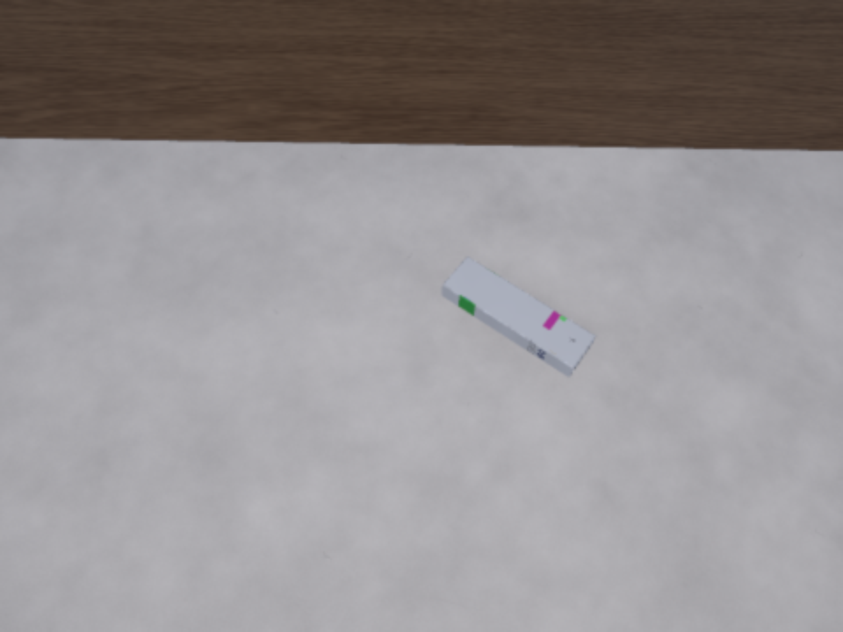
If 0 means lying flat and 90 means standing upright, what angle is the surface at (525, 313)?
0 degrees
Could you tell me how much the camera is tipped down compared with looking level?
61 degrees
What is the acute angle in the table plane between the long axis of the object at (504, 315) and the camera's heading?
55 degrees
